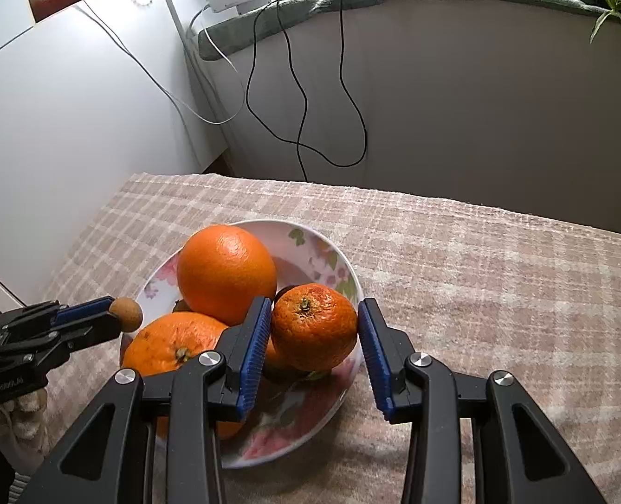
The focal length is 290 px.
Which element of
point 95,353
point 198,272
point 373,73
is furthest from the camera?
point 373,73

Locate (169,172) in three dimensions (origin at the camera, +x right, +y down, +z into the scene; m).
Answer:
(-0.322, -0.177, 0.575)

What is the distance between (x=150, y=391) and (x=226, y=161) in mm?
759

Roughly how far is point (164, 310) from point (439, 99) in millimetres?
487

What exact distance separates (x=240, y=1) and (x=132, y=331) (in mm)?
594

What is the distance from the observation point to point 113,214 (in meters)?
0.386

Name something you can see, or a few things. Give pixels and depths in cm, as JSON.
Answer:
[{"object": "bench", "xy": [495, 274], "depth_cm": 17.4}, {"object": "tangerine", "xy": [314, 327], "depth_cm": 11.0}]

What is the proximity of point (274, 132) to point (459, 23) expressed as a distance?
1.444ft

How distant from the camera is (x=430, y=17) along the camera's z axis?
0.953 ft

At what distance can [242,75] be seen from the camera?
0.500 meters

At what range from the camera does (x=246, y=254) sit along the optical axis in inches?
6.38

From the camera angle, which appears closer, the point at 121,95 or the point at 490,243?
the point at 490,243

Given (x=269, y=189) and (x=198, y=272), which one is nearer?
(x=198, y=272)

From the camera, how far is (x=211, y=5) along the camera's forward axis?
41.0 cm

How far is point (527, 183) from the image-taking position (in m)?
0.421

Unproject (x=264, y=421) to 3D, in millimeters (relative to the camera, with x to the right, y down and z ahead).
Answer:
(-25, 94, 137)

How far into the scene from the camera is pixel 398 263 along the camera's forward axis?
205 mm

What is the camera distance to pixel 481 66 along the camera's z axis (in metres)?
0.313
